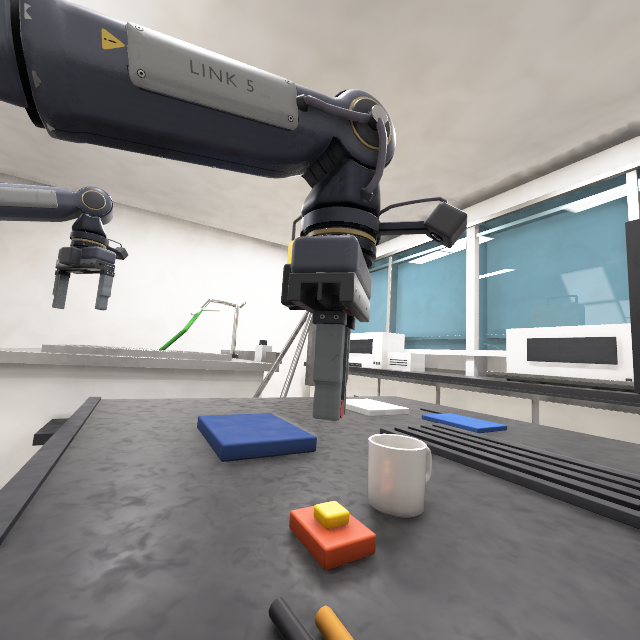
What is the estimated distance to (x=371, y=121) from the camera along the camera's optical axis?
237 mm

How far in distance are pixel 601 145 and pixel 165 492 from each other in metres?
3.949

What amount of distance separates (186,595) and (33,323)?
4968 mm

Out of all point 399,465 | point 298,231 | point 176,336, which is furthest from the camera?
point 298,231

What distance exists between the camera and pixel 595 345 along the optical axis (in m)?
2.170

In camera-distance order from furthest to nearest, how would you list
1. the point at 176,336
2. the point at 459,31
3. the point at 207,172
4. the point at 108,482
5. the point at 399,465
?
the point at 207,172
the point at 176,336
the point at 459,31
the point at 108,482
the point at 399,465

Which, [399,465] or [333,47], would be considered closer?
[399,465]

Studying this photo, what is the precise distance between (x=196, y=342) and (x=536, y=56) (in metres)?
4.798

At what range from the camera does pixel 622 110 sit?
2341 millimetres

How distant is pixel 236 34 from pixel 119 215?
11.089 ft

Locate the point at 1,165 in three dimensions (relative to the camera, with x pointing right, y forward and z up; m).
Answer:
(-3.751, 3.633, 1.820)

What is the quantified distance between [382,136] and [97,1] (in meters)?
2.724

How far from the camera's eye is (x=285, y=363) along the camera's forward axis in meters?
5.523

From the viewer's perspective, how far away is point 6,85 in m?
0.153

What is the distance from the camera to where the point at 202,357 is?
8.242 ft

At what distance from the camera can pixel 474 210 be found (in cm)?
356.0

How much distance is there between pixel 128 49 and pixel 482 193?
416.1 centimetres

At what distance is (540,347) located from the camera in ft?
8.087

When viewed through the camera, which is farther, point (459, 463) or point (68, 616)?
point (459, 463)

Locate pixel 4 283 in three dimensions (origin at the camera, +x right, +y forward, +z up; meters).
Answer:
(-3.823, 3.738, 0.442)

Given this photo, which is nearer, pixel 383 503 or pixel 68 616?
pixel 68 616

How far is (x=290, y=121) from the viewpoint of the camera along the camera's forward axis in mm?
216

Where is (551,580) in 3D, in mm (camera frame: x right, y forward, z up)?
(247, 329, -278)
